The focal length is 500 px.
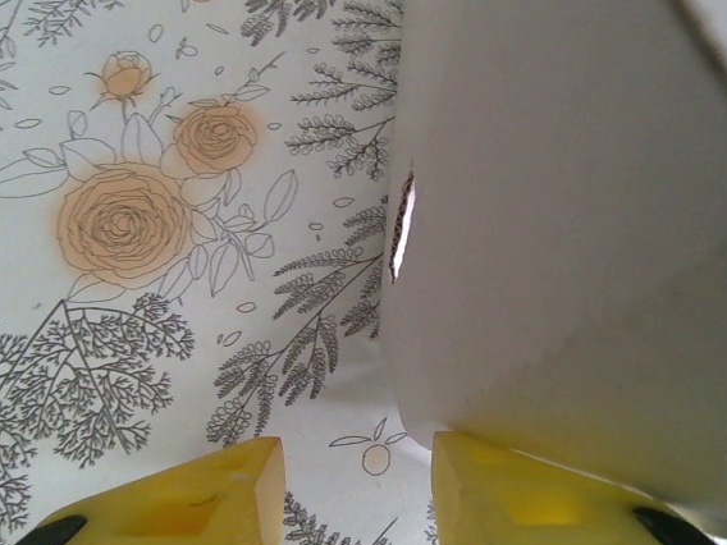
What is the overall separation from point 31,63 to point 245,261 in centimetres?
10.2

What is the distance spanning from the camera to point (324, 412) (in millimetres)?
143

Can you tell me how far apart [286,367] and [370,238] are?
5.0 cm

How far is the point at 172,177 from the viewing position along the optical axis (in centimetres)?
15.9

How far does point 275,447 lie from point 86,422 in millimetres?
75

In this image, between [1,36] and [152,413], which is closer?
[152,413]

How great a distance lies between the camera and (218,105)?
0.563 feet

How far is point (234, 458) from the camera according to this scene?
8.1 cm

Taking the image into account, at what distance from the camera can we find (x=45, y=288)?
0.140 m

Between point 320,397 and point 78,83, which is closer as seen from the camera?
point 320,397

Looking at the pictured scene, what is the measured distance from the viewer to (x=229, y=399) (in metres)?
0.139

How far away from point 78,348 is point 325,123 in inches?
4.23

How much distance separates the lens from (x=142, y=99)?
167 mm

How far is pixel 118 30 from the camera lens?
0.175 metres

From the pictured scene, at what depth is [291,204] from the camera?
0.163m

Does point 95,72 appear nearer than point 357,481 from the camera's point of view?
No

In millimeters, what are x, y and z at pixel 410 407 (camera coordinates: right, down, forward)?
(13, 36, 135)

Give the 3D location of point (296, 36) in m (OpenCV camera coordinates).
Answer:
(-0.026, -0.089, 0.188)

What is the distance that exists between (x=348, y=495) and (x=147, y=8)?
7.14 inches

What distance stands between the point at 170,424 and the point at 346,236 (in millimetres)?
77

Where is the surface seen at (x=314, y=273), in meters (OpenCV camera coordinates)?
(-0.016, 0.000, 0.157)
